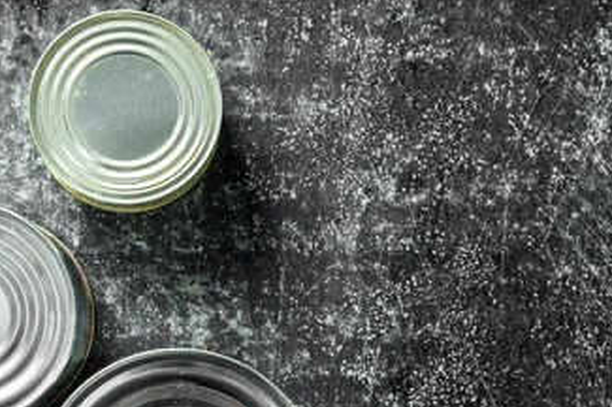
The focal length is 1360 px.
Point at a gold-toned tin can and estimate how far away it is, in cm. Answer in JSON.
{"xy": [125, 110], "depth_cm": 49.5}
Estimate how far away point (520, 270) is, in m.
0.516
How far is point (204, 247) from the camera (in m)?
0.514
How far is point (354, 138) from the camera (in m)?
0.515
